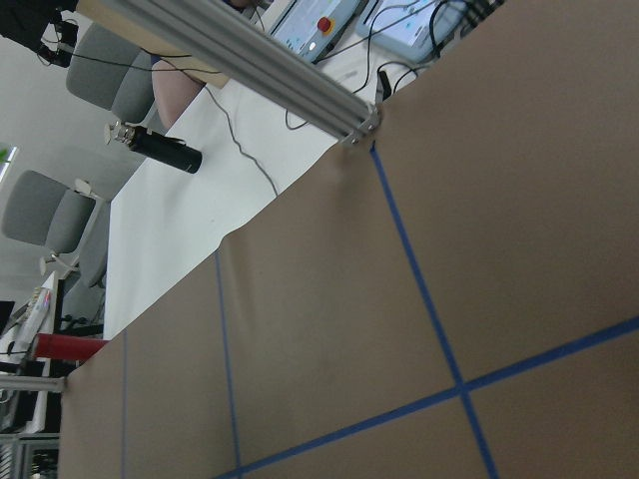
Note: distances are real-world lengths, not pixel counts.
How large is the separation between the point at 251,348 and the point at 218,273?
0.189 meters

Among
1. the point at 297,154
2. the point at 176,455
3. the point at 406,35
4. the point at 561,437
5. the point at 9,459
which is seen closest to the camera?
the point at 561,437

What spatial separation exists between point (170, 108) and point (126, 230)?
0.435 metres

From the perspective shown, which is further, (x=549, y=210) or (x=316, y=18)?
(x=316, y=18)

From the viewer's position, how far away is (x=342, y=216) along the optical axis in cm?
67.0

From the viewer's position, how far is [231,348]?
78.9 cm

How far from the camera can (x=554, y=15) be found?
0.508 meters

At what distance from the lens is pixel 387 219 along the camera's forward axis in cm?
60.7

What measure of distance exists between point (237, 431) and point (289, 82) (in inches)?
20.72

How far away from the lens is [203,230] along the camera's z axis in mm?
1183

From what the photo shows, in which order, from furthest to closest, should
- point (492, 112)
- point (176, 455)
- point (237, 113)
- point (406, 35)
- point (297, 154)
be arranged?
1. point (237, 113)
2. point (297, 154)
3. point (176, 455)
4. point (406, 35)
5. point (492, 112)

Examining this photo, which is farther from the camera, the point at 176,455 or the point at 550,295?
the point at 176,455

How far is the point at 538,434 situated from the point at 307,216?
43.6 cm

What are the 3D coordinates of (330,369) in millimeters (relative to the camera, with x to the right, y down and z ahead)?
(14, 175, 614)

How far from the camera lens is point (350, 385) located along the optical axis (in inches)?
22.94

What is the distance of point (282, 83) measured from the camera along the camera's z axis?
1.844 feet

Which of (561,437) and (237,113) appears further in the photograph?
(237,113)

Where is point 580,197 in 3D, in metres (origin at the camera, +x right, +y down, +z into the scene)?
(0.249, -0.039, 0.442)

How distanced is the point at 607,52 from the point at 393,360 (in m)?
0.395

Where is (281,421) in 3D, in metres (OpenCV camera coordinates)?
(-0.056, 0.262, 0.657)

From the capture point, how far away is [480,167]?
0.527 meters

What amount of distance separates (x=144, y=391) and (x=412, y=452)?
67.6 cm

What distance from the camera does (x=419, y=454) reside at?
1.617 feet
